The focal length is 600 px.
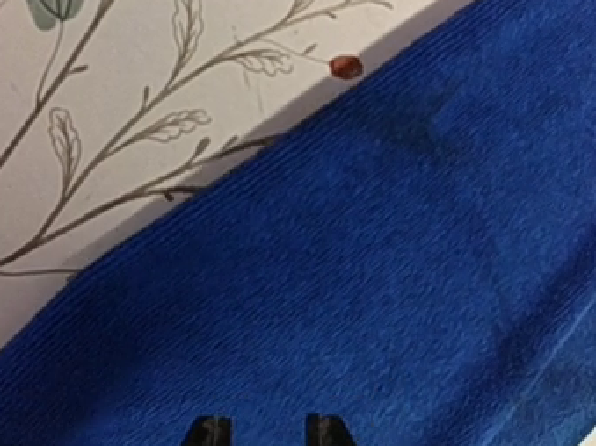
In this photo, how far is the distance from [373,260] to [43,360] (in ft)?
0.258

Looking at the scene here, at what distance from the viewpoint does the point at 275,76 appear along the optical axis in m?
0.128

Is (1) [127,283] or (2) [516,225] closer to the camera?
(1) [127,283]

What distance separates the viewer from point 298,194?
0.133 m

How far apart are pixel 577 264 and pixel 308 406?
0.086 meters

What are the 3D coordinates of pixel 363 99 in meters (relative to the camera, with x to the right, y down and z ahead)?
(0.015, -0.028, 0.134)

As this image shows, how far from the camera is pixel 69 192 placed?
0.119m

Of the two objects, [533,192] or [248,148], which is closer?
[248,148]

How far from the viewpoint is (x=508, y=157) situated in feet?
0.486

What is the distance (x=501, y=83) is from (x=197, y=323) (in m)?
0.095

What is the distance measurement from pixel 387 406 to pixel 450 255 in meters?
0.042

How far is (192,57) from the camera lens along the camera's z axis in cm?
12.1

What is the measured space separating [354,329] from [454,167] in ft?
0.151

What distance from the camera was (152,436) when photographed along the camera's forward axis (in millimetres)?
132

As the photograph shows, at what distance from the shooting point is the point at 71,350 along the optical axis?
12.3 cm

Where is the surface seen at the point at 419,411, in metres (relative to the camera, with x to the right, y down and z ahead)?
(0.032, 0.051, 0.153)

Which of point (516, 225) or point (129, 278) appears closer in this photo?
point (129, 278)

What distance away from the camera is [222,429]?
0.091 meters

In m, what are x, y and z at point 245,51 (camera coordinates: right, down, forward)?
(-0.011, -0.037, 0.125)

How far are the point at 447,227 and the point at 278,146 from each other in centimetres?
4.8

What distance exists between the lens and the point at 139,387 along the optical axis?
0.130m
